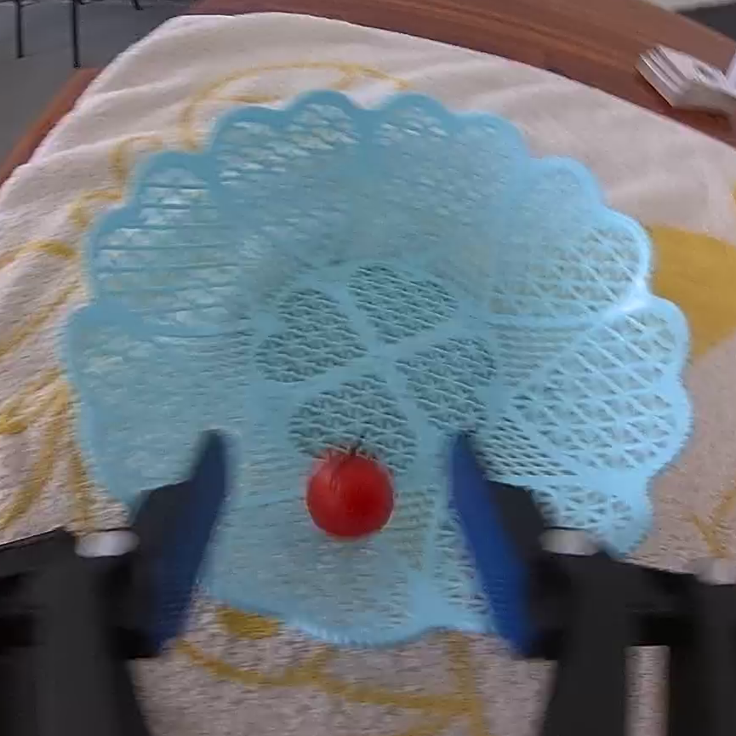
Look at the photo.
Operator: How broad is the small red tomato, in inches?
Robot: around 1.1 inches
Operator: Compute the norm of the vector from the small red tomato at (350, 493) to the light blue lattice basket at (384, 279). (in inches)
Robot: around 4.1 inches
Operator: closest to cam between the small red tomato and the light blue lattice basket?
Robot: the small red tomato
